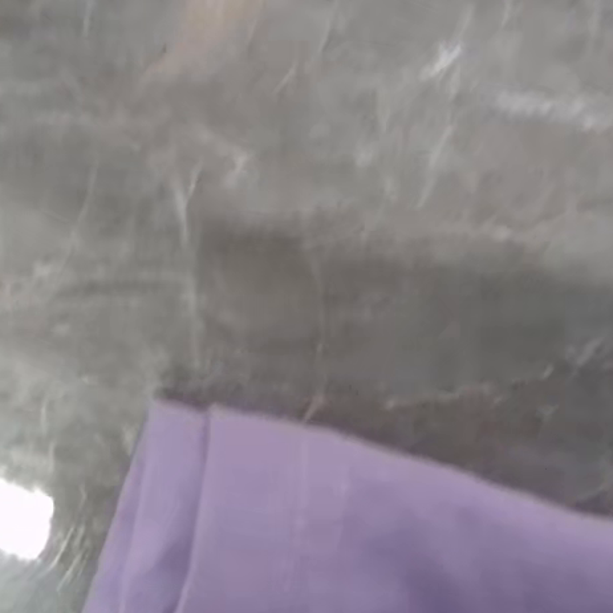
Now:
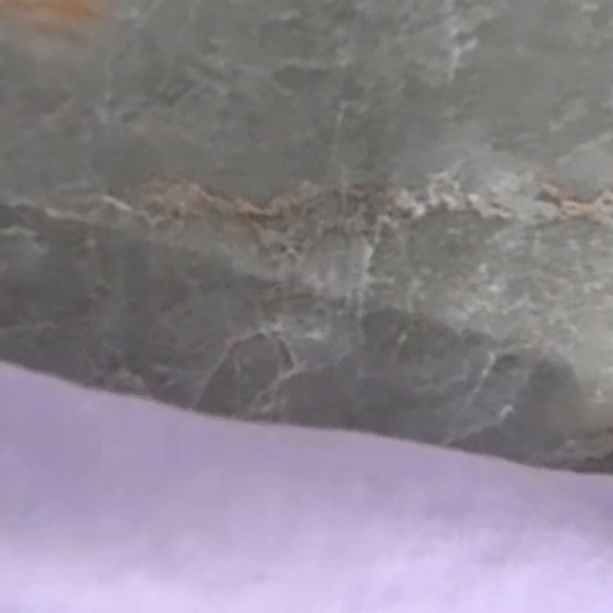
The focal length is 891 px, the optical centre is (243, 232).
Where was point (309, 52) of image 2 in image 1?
out of view
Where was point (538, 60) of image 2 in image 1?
out of view
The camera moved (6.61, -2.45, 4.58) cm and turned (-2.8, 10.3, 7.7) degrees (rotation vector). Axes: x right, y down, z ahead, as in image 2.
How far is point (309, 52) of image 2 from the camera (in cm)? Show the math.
In image 1: out of view, so can't triangulate
Estimated depth: about 10.3 cm
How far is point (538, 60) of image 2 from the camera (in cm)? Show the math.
In image 1: out of view, so can't triangulate
Estimated depth: about 11.1 cm
